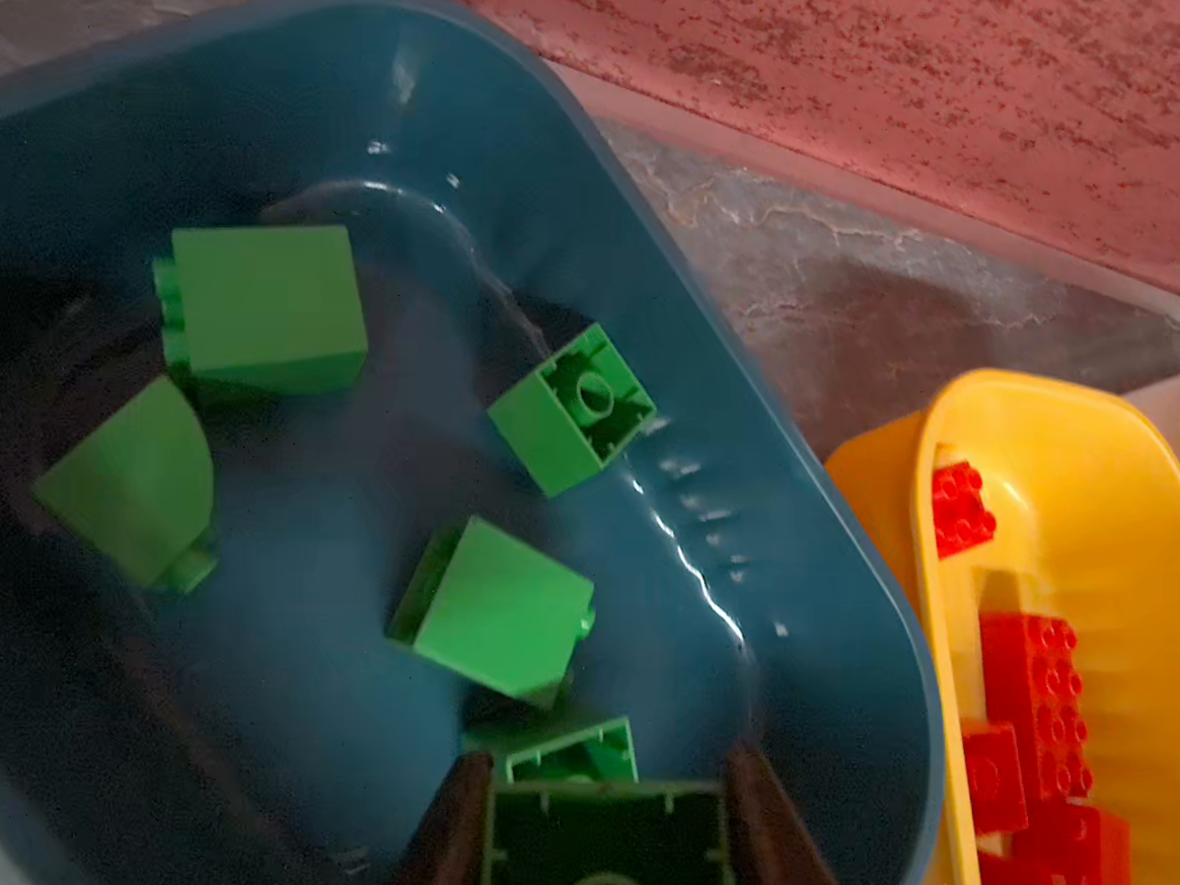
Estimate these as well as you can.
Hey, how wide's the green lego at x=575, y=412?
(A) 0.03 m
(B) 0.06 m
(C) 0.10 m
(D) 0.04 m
D
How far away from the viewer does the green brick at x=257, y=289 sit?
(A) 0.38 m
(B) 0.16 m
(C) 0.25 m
B
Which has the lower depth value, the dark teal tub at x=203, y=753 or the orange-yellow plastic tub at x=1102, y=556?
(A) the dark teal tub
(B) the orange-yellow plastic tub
A
